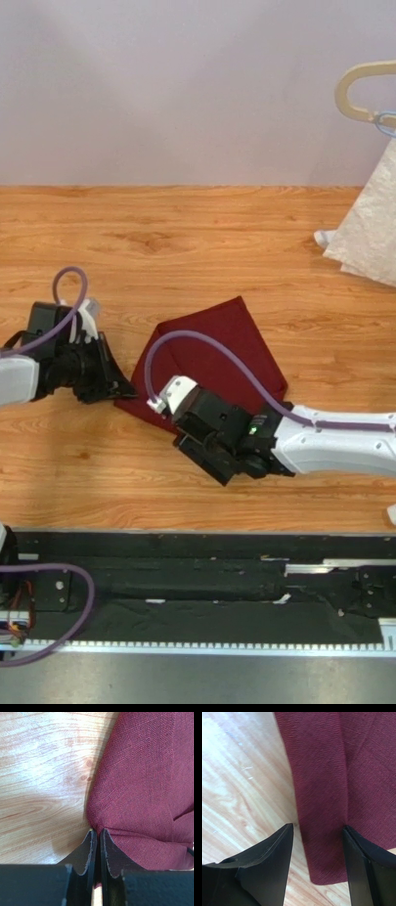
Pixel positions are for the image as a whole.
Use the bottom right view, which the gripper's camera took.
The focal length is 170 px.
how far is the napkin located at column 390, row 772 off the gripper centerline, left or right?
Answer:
6.6 cm to the right to line up with the napkin located at column 390, row 772.
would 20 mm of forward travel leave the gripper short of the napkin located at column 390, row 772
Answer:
yes
